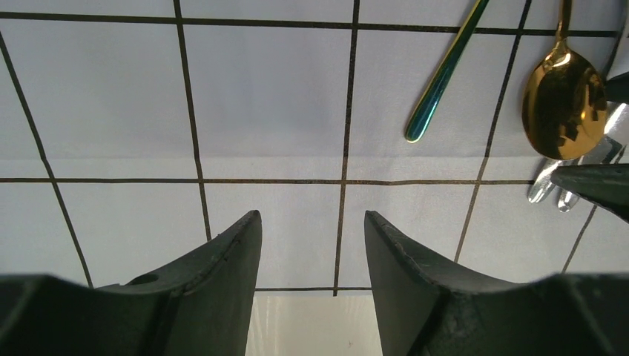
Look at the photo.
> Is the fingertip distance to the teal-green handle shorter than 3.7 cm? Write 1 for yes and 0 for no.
0
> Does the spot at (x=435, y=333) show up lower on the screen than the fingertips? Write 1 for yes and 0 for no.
1
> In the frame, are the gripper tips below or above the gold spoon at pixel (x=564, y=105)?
below
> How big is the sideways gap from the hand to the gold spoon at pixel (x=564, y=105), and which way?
12.5 cm right
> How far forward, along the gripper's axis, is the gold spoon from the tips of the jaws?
roughly 4.6 cm
